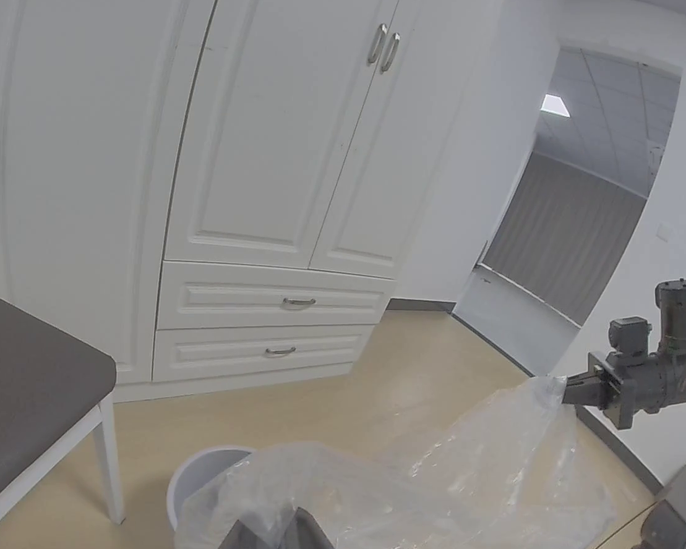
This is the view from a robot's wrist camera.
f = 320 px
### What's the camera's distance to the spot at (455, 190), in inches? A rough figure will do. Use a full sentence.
The spot at (455, 190) sits 82in from the camera.

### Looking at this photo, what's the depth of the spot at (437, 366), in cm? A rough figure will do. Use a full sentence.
The distance between the lens and the spot at (437, 366) is 170cm.

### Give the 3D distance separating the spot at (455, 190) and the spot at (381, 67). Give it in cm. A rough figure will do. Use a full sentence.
The actual distance between the spot at (455, 190) and the spot at (381, 67) is close to 146cm.

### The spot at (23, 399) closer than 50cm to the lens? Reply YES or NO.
YES

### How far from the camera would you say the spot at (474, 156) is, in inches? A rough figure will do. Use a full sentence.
From the viewpoint of this photo, the spot at (474, 156) is 81in away.

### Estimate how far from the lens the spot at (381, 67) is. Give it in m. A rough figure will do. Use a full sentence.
From the viewpoint of this photo, the spot at (381, 67) is 0.76m away.

